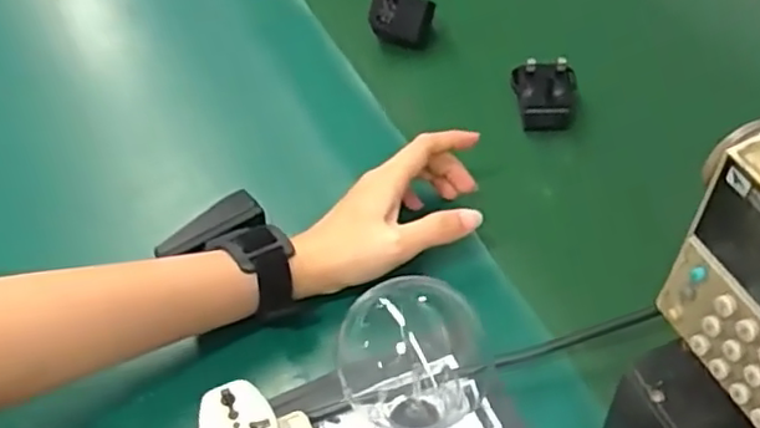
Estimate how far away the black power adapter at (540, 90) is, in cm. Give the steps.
Endpoints: (544, 61), (544, 131)
Physical size ≈ 5.2 cm
Size in pixels = 131 - 61 = 70 px
Focal length ≈ 740 px
Distance = focal length * physical size / size in pixels = 740 * 5.2 / 70 = 55.0 cm
